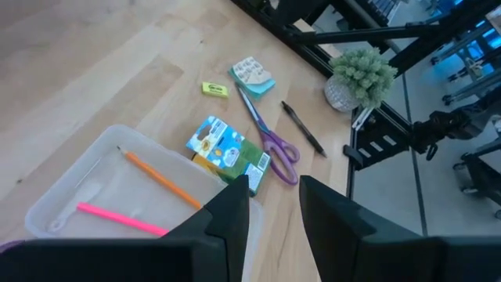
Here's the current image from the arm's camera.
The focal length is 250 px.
Query: From the camera's view, to catch the pink pencil near x=84, y=207 before it topples sideways into the yellow eraser, put the support on its left or right side?
Result: right
Query: If the orange pencil near x=131, y=157's image x-coordinate (increasing rightward) were mistakenly reported using the yellow eraser's, would the value be too large or too small?
Result: too large
Query: Rotating the picture 90 degrees counterclockwise, which would sit farther left, the yellow eraser or the pink pencil near x=84, y=207?
Result: the yellow eraser
